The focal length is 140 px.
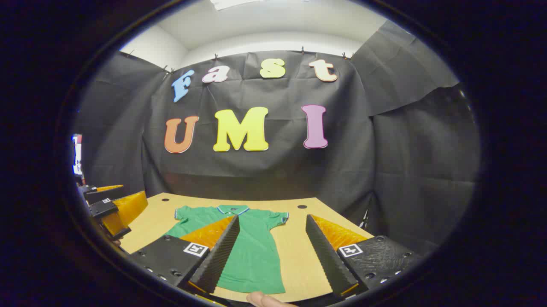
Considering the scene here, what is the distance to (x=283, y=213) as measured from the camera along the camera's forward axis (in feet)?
2.052

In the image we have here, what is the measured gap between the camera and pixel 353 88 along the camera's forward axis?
2.620 feet

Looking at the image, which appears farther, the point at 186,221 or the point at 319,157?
the point at 319,157

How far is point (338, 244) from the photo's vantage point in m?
0.074

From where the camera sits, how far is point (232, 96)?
33.08 inches

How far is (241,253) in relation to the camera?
1.035ft

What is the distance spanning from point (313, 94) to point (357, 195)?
854 mm

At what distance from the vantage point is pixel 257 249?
0.343m

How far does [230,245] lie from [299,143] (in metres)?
0.755

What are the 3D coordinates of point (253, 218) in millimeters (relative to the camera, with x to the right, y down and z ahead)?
(-94, 322, 568)

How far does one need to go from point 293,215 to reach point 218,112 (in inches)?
33.60

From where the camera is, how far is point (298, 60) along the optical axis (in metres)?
0.896

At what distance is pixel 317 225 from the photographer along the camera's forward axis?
0.115m

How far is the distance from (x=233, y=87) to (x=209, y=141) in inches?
18.94

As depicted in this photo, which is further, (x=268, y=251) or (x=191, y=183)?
(x=191, y=183)

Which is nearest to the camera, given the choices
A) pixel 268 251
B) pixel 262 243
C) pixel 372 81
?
pixel 268 251

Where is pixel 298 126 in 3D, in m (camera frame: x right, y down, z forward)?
(0.152, -0.212, 0.808)
